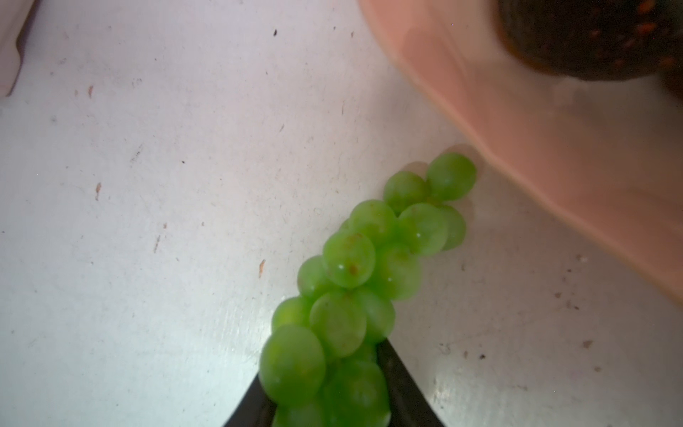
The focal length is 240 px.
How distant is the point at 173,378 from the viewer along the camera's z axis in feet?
0.447

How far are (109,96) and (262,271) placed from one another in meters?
0.153

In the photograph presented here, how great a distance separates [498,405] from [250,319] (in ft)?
0.398

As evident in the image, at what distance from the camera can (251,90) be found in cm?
13.7

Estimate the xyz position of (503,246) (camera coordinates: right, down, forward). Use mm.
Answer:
(77, 14, 106)

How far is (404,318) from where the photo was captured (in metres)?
0.113

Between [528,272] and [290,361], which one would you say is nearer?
[290,361]

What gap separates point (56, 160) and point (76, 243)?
5.8 centimetres

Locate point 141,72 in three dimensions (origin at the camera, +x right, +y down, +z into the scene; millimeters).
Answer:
(-121, -84, 154)

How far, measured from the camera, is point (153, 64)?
0.152 metres

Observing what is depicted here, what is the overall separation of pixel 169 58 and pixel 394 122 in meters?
0.145

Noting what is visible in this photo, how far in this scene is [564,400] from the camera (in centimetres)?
9.9

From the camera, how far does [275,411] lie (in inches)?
2.66

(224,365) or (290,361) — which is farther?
(224,365)

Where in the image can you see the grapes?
(351,281)

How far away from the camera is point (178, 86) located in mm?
147

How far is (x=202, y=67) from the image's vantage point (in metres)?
0.144
